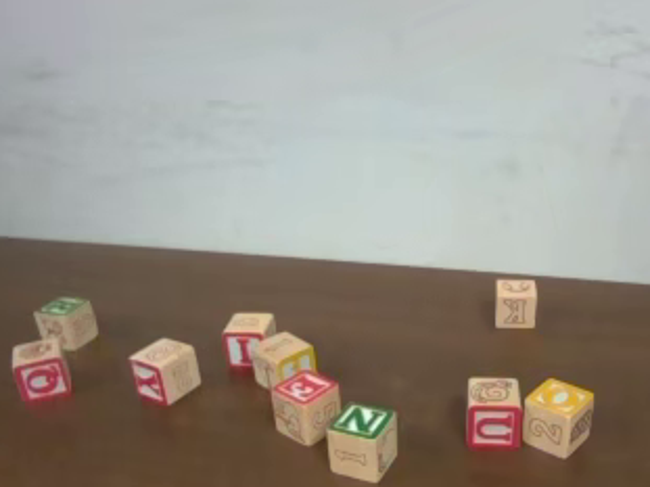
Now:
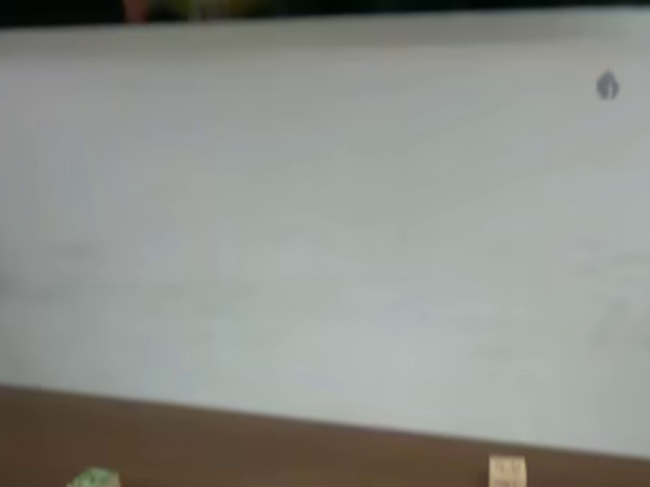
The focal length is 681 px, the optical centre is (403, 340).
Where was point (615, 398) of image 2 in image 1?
[632, 219]
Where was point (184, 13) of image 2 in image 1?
out of view
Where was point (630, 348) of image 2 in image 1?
out of view
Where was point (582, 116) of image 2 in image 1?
out of view
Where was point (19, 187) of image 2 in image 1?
out of view
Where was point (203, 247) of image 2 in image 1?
[174, 61]
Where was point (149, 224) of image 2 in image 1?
[111, 36]
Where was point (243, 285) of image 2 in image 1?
[220, 104]
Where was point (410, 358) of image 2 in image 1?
[407, 182]
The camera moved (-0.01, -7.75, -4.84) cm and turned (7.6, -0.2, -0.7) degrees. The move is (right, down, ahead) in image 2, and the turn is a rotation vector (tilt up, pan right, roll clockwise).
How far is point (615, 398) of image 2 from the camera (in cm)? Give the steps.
Match in image 1: (632, 219)
Lens distortion: small
Without the rotation = (632, 219) rotated by (-7.6, 0.2, 0.7) degrees = (632, 313)
Parallax in y = 313 - 398 = -85 px
Pixels from centre = 313 - 340 = -27 px
Depth = (focal length * move down - pixels from centre * move ahead) / parallax = (681 * (-7.75) - (-27) * (-4.84)) / (-85) = (-5277.75 - 130.68) / (-85) = -5408.43 / (-85) = 63.6 cm
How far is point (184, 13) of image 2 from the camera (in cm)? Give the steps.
Match in image 1: out of view, so can't triangulate
Depth by eye ≈ 65.6 cm
